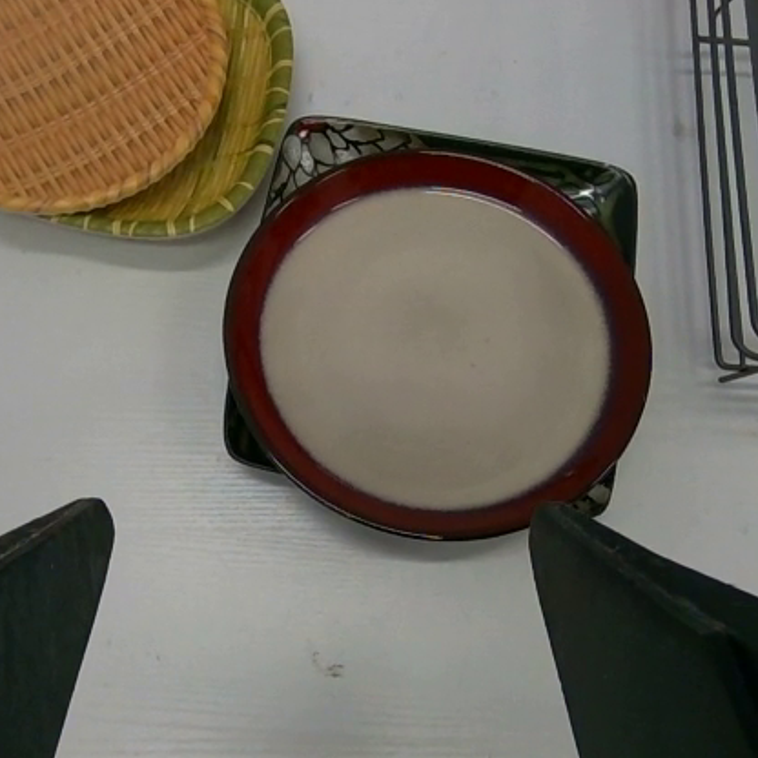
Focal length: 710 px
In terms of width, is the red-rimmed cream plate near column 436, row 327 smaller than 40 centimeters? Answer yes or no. Yes
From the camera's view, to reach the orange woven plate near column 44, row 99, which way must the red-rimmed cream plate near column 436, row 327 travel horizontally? left
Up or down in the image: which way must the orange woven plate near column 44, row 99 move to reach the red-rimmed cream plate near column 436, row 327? down
